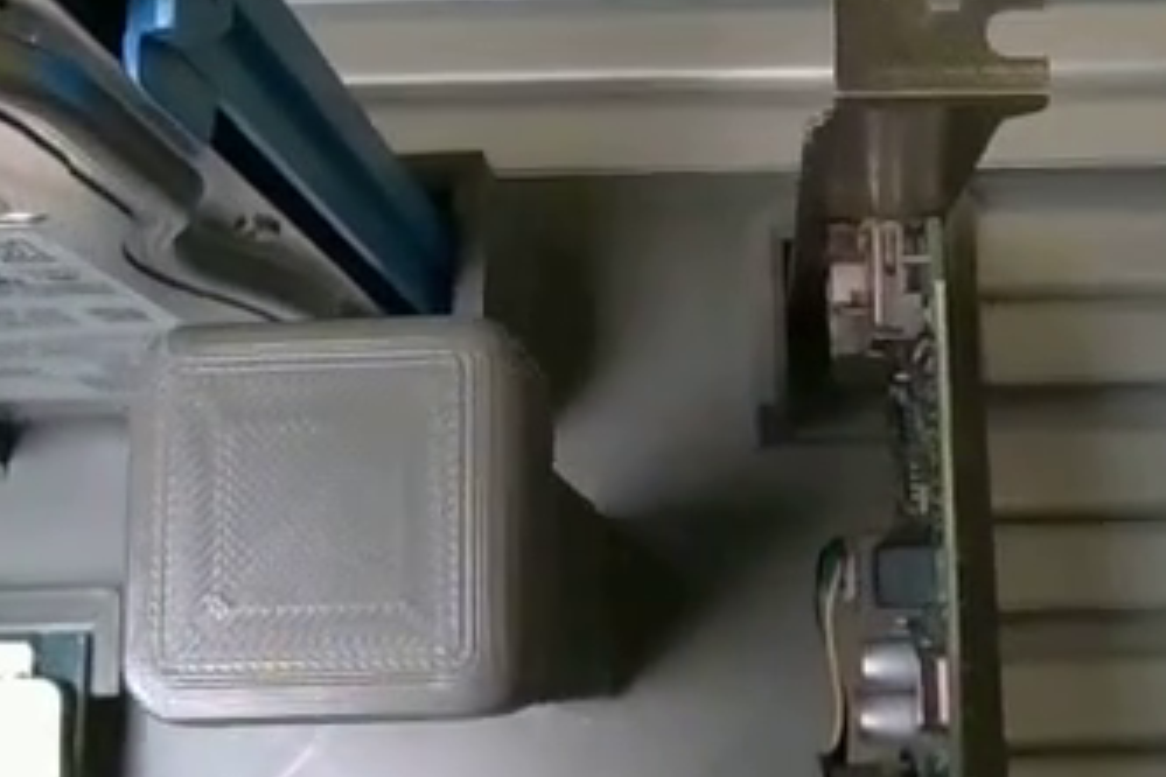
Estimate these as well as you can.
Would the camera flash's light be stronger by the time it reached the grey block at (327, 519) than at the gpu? Yes
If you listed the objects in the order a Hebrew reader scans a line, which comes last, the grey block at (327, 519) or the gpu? The grey block
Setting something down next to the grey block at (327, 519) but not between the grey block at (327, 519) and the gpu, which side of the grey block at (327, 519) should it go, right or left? Left
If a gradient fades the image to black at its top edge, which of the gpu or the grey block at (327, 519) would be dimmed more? The grey block
